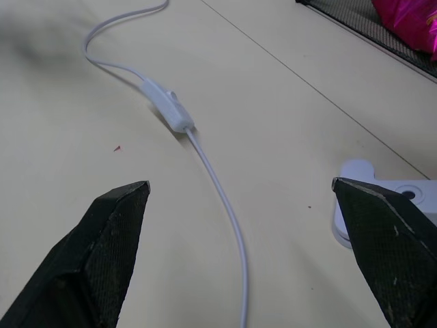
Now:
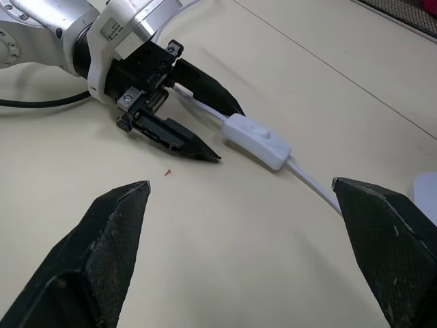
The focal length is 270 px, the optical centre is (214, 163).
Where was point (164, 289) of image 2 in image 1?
hidden
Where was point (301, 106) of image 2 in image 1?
[252, 98]
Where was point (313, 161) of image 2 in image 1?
[253, 145]
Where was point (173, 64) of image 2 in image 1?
moved
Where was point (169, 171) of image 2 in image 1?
[119, 147]
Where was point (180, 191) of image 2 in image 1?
[126, 163]
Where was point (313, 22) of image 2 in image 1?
[278, 28]
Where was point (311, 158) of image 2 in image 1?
[253, 142]
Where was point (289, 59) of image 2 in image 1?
[249, 59]
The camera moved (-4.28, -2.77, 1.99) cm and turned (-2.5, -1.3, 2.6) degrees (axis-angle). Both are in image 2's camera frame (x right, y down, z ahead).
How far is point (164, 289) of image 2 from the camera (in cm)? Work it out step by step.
Same point in image 1: hidden, so can't triangulate
Depth by eye: about 16.0 cm
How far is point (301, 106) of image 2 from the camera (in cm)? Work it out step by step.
Same point in image 1: (252, 98)
Lens distortion: small
With the camera's turn undone = (252, 98) rotated by (2.5, 1.3, -2.6) degrees = (255, 83)
Disparity in x = 255 - 301 = -46 px
Pixels from centre = 255 - 214 = 41 px
Depth = (focal length * move right - pixels from centre * move ahead) / disparity = (270 * (-4.28) - 41 * 1.99) / (-46) = (-1155.6 - 81.59) / (-46) = -1237.19 / (-46) = 26.9 cm
